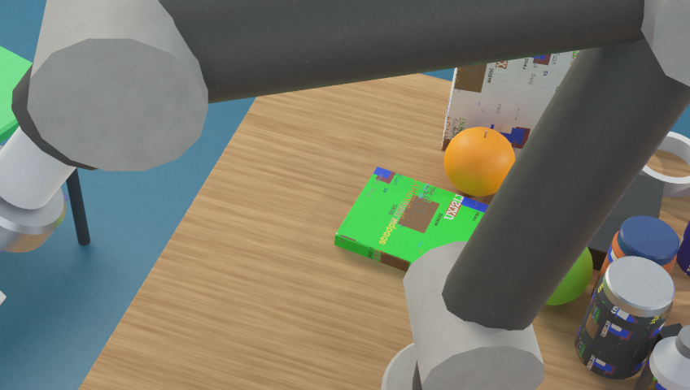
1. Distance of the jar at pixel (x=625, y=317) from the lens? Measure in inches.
34.7 inches
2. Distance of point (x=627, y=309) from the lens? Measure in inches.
34.5 inches
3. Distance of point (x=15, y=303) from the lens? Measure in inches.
80.9 inches
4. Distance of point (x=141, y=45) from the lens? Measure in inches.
20.4 inches
